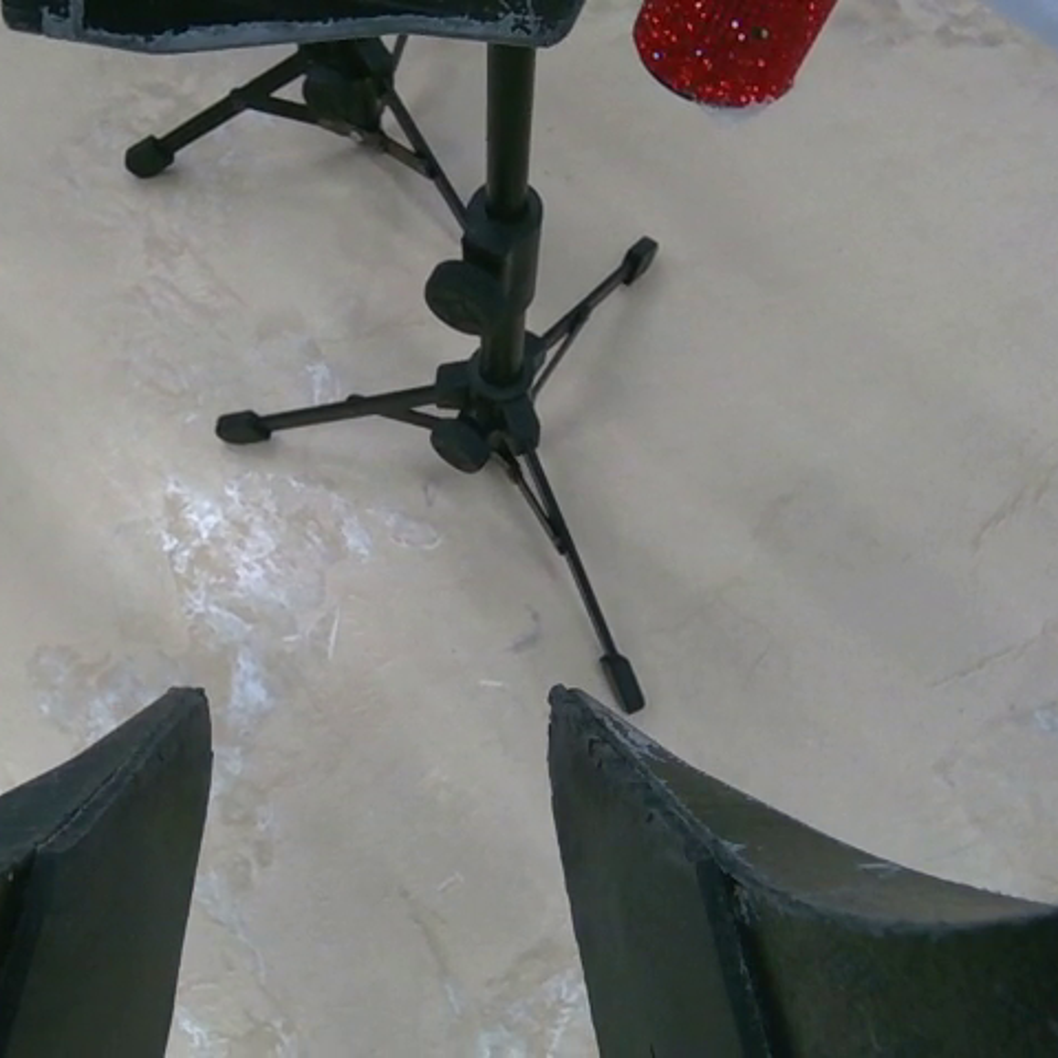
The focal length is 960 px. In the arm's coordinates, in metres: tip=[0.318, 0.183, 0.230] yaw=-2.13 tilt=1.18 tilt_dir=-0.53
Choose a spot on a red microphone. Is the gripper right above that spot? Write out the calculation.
Red microphone: at (726, 49)
Where the gripper would land: (430, 823)
Gap right in the image ≈ 0.076 m
Gap up in the image ≈ 0.148 m
Image right, in the arm's axes = (cos(yaw), sin(yaw)) = (cos(-2.13), sin(-2.13)) = (-0.531, -0.848)
Image up, in the arm's axes = (-sin(yaw), cos(yaw)) = (0.848, -0.531)
Move = gap right × image right + gap up × image up = 0.076 × (-0.531, -0.848) + 0.148 × (0.848, -0.531) = (0.085, -0.143) m
New position = tip + move = (0.318, 0.183) + (0.085, -0.143) = (0.403, 0.040) m
Distance to move = √(0.085² + (-0.143)²) = 0.166 m
Lined up (within 0.02 m)? 0.166 ≥ 0.02, so no
